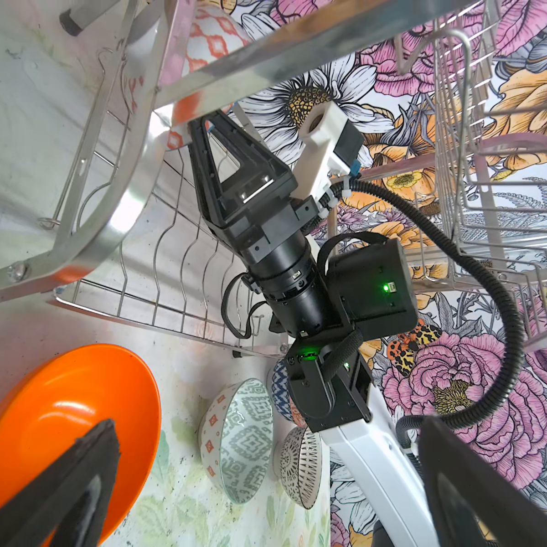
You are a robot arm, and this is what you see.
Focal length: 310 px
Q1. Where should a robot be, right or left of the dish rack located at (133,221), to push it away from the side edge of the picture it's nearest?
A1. left

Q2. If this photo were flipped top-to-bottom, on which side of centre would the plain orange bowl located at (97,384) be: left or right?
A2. left

